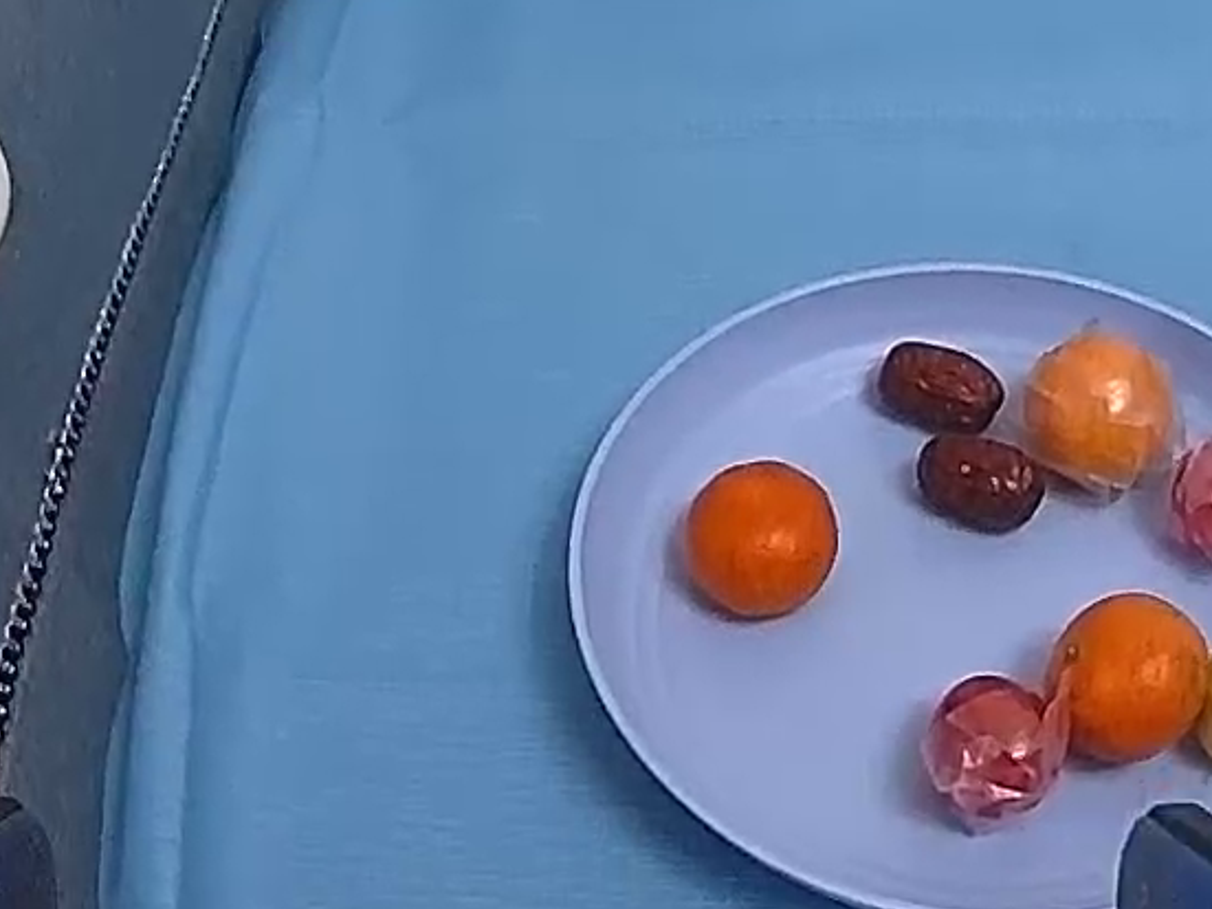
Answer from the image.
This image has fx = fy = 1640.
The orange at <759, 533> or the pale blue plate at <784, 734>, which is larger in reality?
The pale blue plate.

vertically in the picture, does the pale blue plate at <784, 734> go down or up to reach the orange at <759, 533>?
Up.

